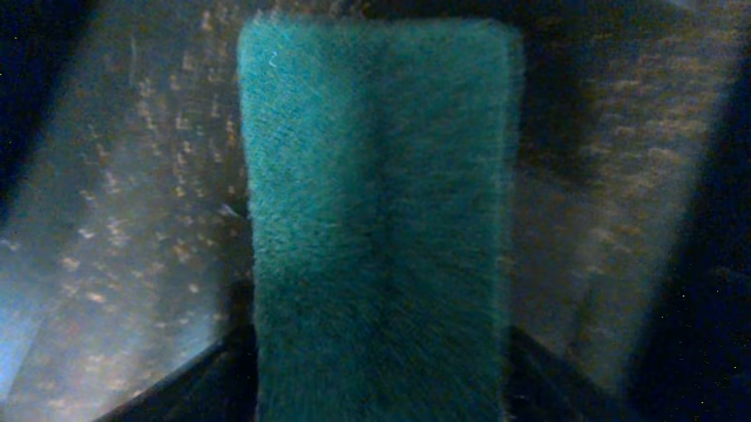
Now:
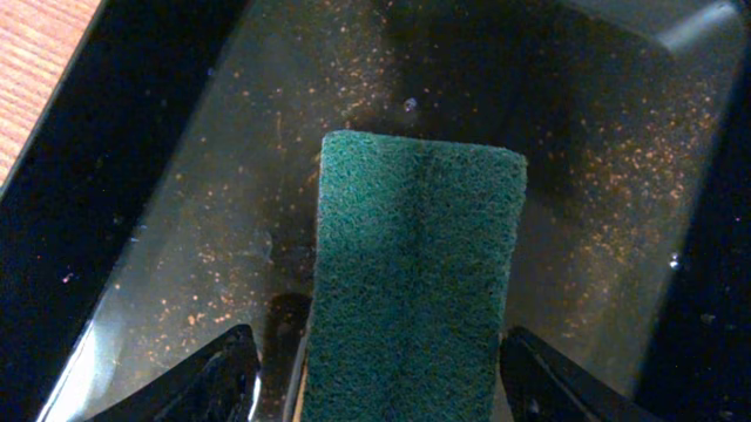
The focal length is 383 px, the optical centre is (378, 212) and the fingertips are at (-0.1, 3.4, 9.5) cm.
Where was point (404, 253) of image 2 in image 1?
[367, 178]
